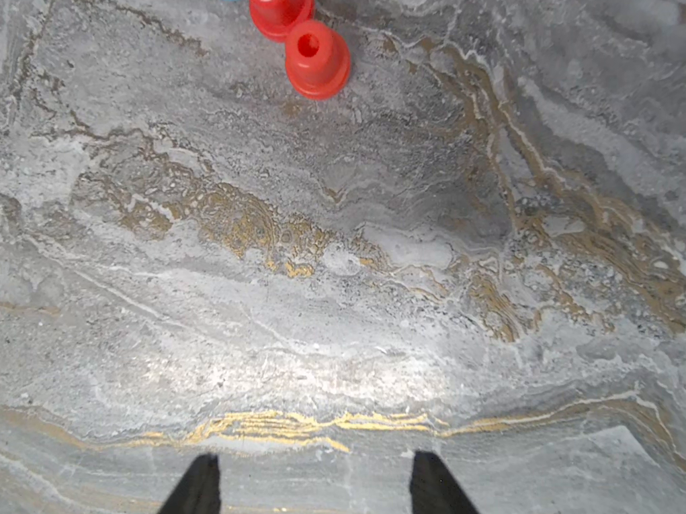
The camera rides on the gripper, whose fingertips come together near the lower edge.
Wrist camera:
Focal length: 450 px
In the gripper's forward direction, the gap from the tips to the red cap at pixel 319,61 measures 10.2 cm.
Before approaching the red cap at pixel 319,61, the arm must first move 0.2 cm left and 6.5 cm up.
